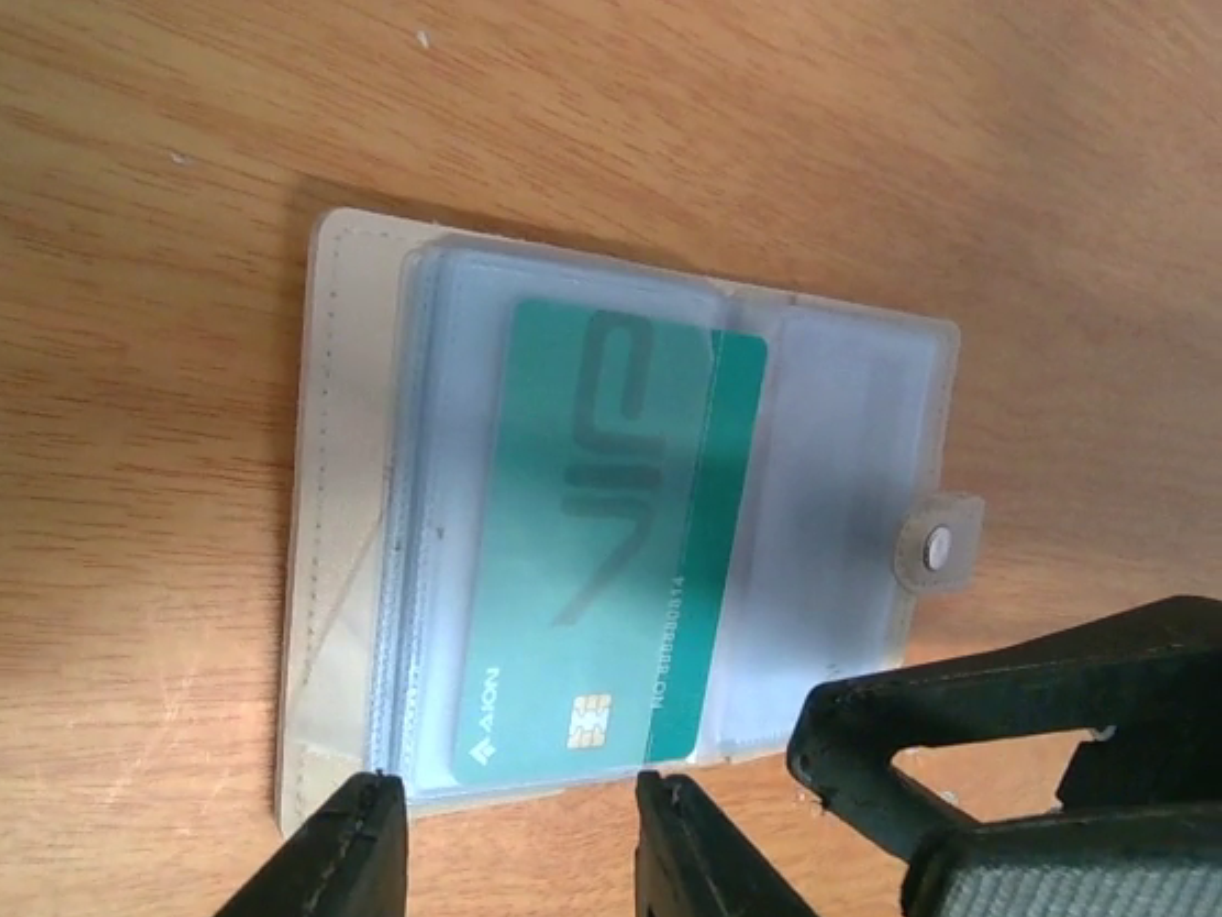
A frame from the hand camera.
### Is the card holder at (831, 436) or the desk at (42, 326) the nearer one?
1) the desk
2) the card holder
1

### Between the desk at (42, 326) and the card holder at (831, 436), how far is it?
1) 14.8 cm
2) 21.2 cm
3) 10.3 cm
1

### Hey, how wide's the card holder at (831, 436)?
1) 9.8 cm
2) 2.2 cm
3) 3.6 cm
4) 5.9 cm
1

